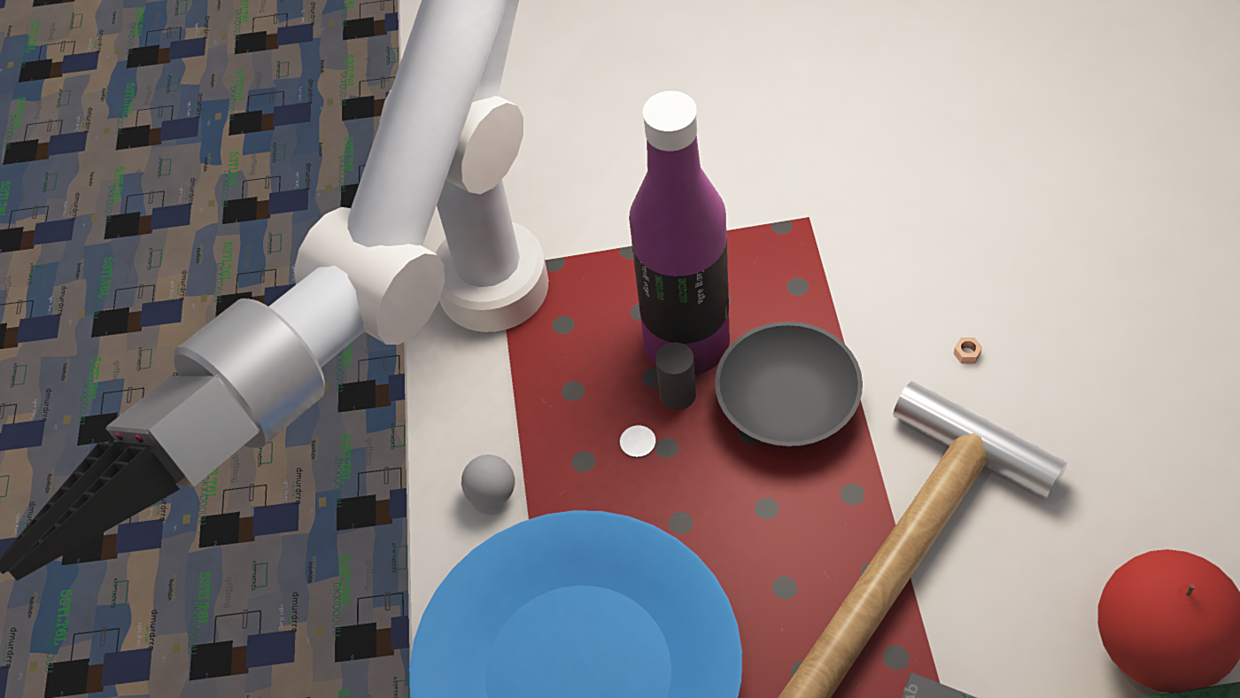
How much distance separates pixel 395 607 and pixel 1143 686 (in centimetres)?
119.4

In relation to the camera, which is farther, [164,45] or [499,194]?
[164,45]

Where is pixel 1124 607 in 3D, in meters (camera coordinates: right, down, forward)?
(0.283, 0.145, 0.804)

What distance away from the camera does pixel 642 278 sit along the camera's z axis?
2.988 feet

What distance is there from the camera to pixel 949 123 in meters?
1.09

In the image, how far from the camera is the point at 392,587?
6.170ft

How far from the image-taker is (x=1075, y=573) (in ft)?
2.90

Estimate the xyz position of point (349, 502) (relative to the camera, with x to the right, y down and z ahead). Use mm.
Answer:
(-369, 209, 1956)

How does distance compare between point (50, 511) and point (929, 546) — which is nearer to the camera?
point (50, 511)

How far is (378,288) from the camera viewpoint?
32.51 inches

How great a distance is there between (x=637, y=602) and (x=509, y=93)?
45.4 centimetres

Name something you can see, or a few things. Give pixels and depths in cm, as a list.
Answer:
- hammer (920, 525): 87.9 cm
- coin (638, 441): 95.5 cm

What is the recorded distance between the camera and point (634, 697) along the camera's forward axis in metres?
0.86

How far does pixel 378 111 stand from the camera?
2.36 metres

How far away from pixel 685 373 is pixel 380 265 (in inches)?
8.59

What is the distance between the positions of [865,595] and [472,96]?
0.38 m

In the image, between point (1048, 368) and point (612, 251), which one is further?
point (612, 251)

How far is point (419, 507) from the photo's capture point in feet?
3.10
